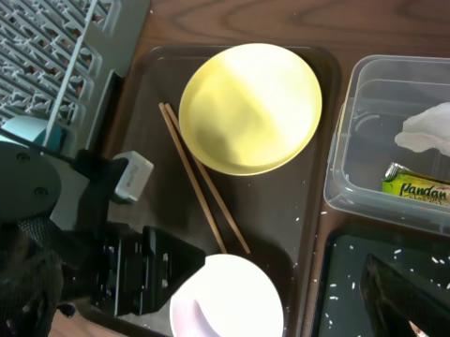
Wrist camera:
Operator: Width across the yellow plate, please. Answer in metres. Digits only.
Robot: 0.184
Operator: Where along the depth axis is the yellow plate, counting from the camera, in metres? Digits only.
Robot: 0.411
